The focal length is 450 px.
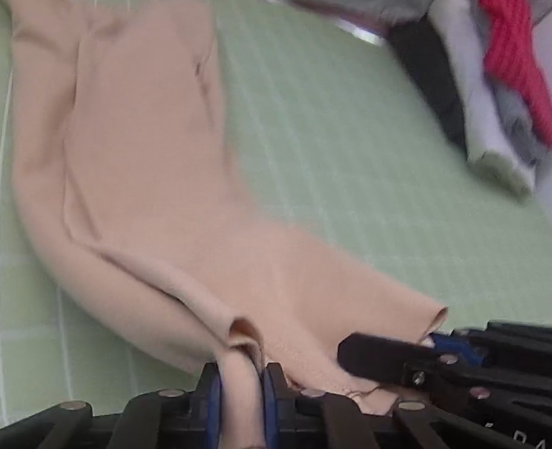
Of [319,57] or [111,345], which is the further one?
[319,57]

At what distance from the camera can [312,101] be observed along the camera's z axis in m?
0.51

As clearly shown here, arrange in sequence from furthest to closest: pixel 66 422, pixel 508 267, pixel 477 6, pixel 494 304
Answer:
1. pixel 477 6
2. pixel 508 267
3. pixel 494 304
4. pixel 66 422

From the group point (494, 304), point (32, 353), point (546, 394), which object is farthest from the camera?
point (494, 304)

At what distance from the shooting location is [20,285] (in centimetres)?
22.9

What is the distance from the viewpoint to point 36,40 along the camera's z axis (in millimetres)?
320

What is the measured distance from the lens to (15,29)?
1.054ft

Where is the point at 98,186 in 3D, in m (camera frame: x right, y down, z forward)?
(-0.111, -0.025, 0.270)

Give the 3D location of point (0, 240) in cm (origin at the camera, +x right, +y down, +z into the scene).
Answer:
(-16.5, 0.7, 23.6)

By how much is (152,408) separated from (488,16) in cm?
74.7

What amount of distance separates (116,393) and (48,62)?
25.9cm

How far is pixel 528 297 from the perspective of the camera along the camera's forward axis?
553mm

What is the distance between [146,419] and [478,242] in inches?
21.59

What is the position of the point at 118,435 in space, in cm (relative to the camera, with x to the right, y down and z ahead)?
(-2.9, 3.9, 7.3)

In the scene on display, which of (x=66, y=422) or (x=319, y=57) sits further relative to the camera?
(x=319, y=57)

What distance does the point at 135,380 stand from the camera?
235 millimetres

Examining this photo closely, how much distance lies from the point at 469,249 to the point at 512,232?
169 mm

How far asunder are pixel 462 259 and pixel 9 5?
549 mm

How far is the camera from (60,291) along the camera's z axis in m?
0.24

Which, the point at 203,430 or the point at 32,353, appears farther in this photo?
the point at 32,353

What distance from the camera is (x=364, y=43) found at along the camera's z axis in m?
0.73

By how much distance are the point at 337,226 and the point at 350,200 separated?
4.7cm

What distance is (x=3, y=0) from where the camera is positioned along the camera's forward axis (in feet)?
1.16
